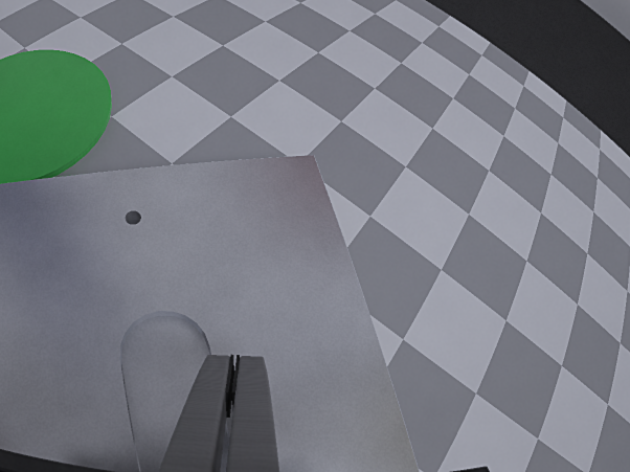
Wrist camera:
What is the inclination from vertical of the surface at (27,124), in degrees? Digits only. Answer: 90
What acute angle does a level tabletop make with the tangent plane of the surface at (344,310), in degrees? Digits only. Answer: 0
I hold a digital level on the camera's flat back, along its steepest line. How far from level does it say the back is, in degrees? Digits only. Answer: 34
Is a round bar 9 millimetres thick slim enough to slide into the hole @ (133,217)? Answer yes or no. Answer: no
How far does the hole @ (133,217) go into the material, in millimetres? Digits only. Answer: 7
